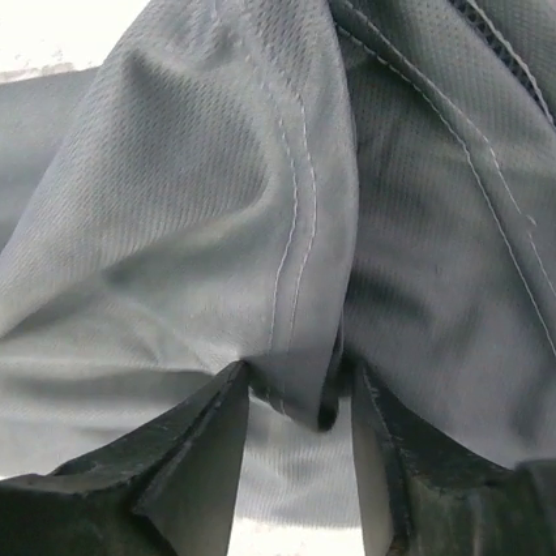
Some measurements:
Query: In this wrist-cam shot, is the shirt @ [149, 196] on the left or the right side of the fingers?
Result: left
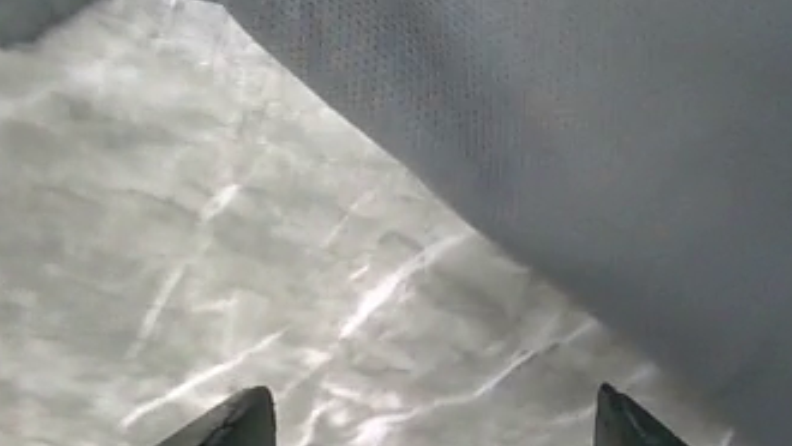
Query: In this wrist-cam shot, is the grey shirt @ [757, 89] on the left or the right side of the fingers?
Result: right
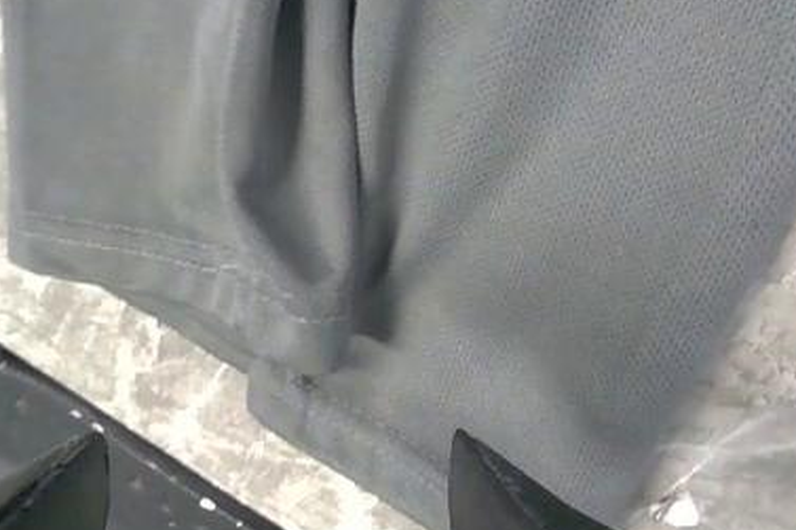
Query: In this wrist-cam shot, is the hem @ [332, 357] on the left or the right side of the fingers?
Result: right
